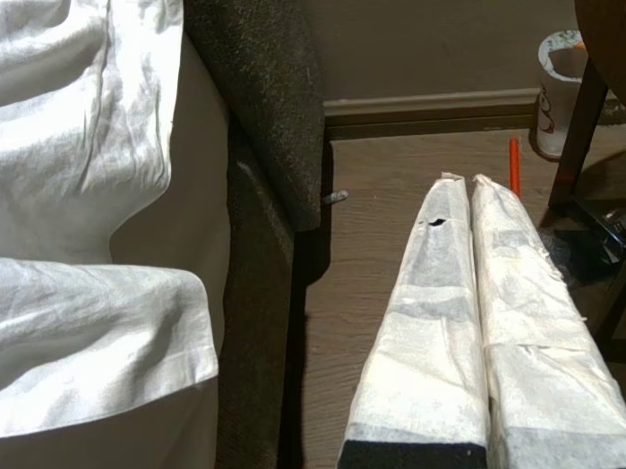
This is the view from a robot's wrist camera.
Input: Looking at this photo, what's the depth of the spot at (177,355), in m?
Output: 0.259 meters
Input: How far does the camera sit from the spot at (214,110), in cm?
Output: 51.1 centimeters
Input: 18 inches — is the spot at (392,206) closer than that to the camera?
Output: no
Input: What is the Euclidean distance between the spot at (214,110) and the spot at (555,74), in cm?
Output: 47.3 centimeters
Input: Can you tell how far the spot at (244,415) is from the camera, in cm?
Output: 52.5 centimeters
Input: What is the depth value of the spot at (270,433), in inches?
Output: 23.3 inches
